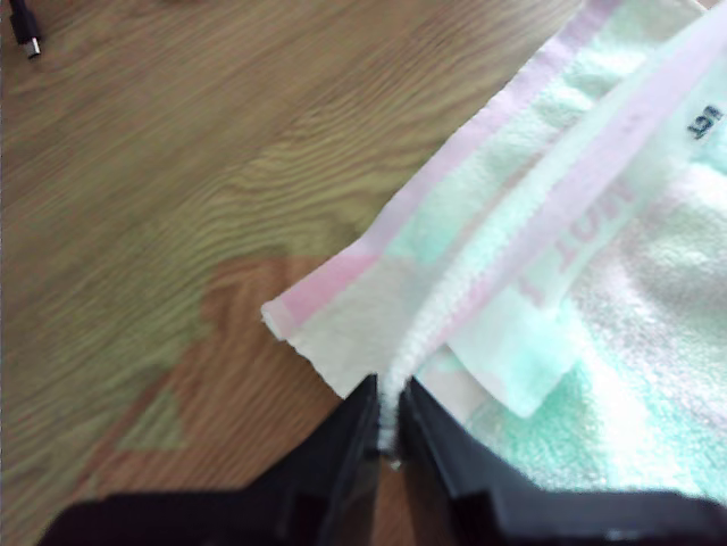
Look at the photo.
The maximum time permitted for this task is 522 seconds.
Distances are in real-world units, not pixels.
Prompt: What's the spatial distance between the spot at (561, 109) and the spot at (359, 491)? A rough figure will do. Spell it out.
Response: eighteen centimetres

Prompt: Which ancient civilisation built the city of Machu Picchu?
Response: The Inca civilisation

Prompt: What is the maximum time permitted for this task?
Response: 522 seconds

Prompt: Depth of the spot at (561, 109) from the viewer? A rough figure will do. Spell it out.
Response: twenty-two centimetres

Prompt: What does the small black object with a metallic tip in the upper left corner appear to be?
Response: It appears to be a cable connector.

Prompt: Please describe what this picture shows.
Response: A black gripper is pinching a pastel-coloured towel that lies on a wood-grain surface.

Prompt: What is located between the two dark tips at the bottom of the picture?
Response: A fold of the pale towel is between the tips.

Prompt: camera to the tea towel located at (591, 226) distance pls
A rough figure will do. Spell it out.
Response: nineteen centimetres

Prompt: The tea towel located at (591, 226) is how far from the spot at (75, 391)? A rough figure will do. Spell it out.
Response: twenty centimetres

